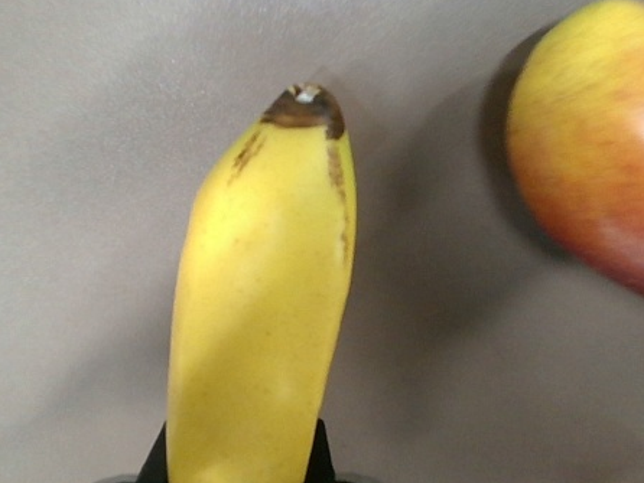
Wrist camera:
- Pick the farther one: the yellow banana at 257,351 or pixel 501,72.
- pixel 501,72
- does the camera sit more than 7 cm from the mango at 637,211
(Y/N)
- Y
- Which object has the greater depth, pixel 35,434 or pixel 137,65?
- pixel 35,434
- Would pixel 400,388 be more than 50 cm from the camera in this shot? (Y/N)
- N
